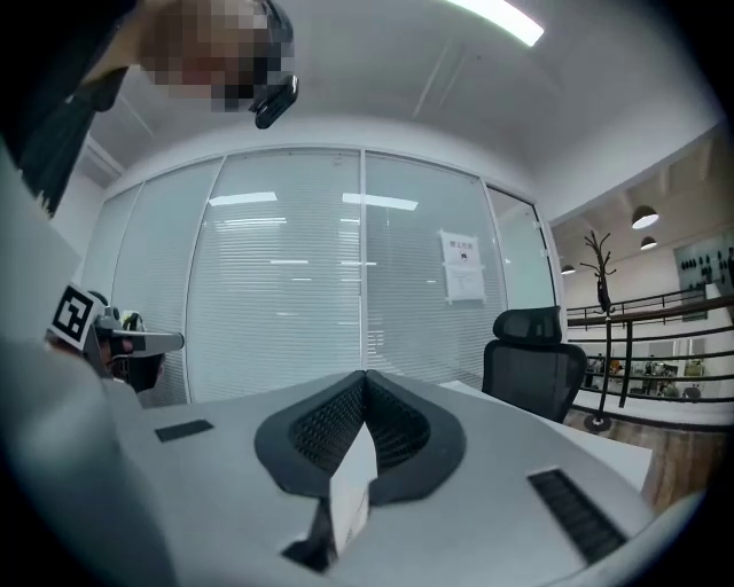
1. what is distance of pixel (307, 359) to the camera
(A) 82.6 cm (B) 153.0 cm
A
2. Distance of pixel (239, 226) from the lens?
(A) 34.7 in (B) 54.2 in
A
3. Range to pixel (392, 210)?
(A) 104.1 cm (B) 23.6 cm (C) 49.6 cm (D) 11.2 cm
A
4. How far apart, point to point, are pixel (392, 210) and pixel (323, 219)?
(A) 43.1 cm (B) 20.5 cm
A
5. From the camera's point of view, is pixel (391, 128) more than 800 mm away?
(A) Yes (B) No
A
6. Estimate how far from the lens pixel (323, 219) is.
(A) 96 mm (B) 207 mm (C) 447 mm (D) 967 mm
D
